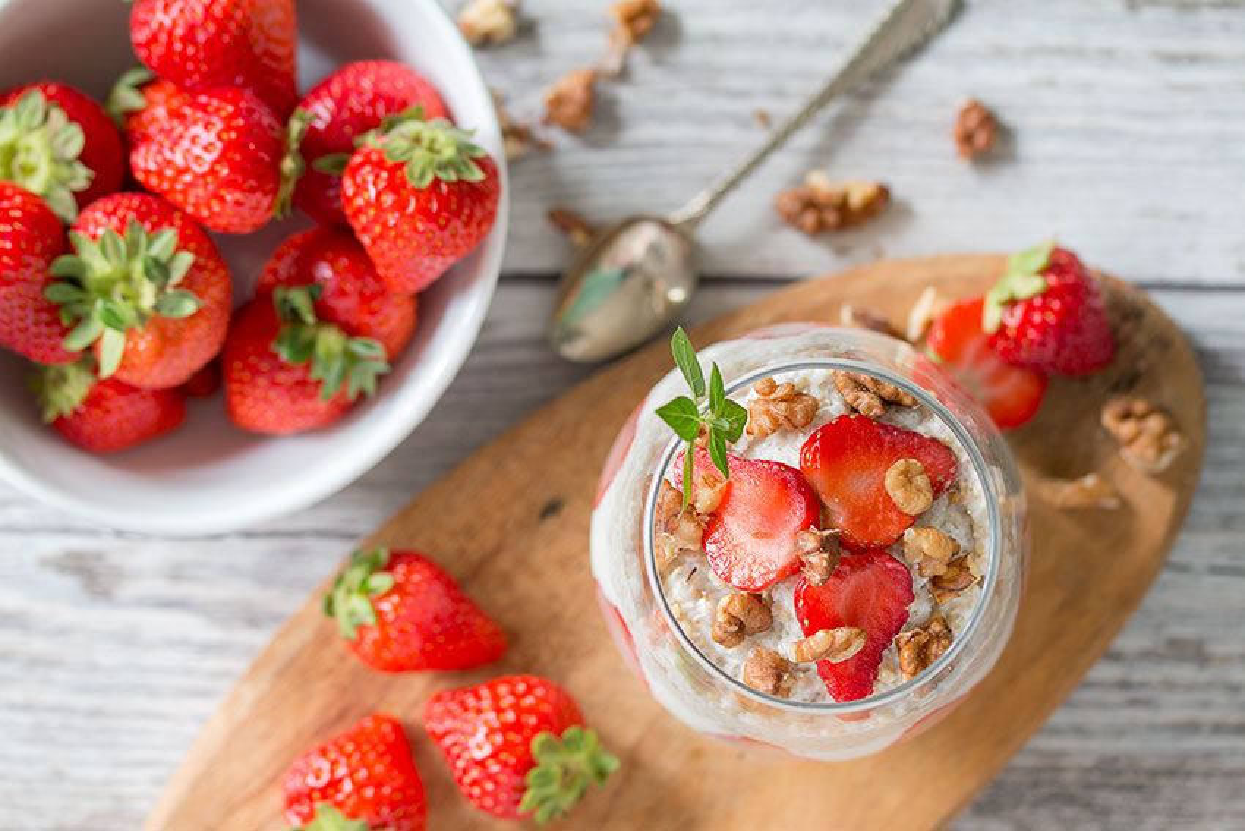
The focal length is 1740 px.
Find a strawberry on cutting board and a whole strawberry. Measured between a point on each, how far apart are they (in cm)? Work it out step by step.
Strawberry on cutting board: pixel (517, 746), depth ≈ 40.2 cm
Whole strawberry: pixel (142, 290), depth ≈ 37.2 cm
Offset across the image ≈ 13.0 cm
Depth offset = 40.2 − 37.2 = 3.0 cm
Straight-line distance = √(offset across the image² + depth offset²) = √(13.0² + 3.0²) = 13.3 cm
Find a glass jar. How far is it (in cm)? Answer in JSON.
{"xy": [692, 661], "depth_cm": 35.2}
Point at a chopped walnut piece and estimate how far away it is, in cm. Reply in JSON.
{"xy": [829, 204], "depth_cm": 43.8}
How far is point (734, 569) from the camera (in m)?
0.343
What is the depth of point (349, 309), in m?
0.390
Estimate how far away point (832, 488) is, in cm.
34.2
